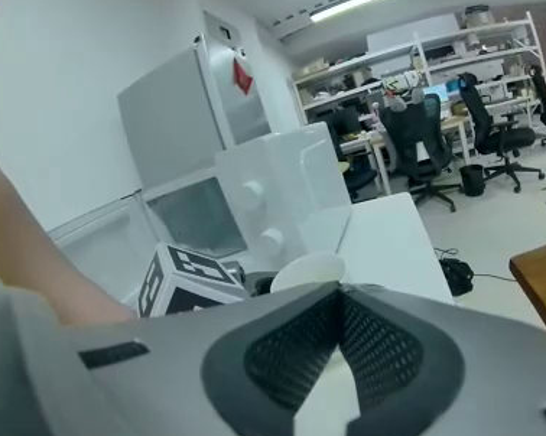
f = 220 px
(1) What's the z-distance of the spot at pixel <166, 68> from the camera? I need it in centimeters.
Solution: 78 cm
(2) What's the distance from my viewpoint to the spot at pixel <343, 33>? I need it in centimeters.
Solution: 262 cm
(3) Let me know the depth of the spot at pixel <347, 211>. I need it in centimeters.
Solution: 52 cm
(4) Which lies at a shorter distance from the camera: the spot at pixel <289, 9> or the spot at pixel <483, 109>?
Solution: the spot at pixel <483, 109>
(5) How far does the camera sit from the spot at pixel <516, 134>? I need it in centimeters.
Solution: 101 cm
(6) For this image, determine the depth of the spot at pixel <317, 36>. I need it in centimeters.
Solution: 282 cm
(7) How far from the spot at pixel <166, 68> is the spot at pixel <347, 211>? I need it in centimeters.
Solution: 91 cm
(8) What is the distance between the spot at pixel <483, 109> and the spot at pixel <516, 134>, measured point to point? I need it in centimeters.
Solution: 48 cm
